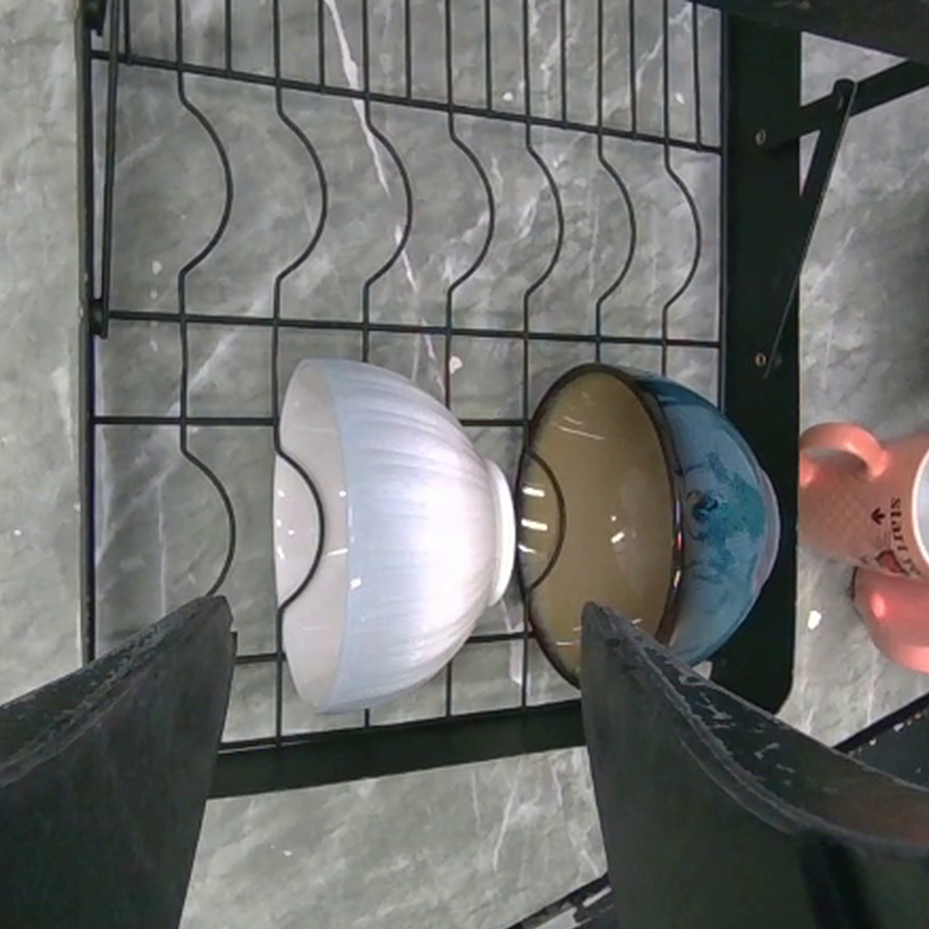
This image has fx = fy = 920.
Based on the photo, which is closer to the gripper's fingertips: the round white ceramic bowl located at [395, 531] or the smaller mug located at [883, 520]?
the round white ceramic bowl
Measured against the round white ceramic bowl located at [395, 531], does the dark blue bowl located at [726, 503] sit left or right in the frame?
right
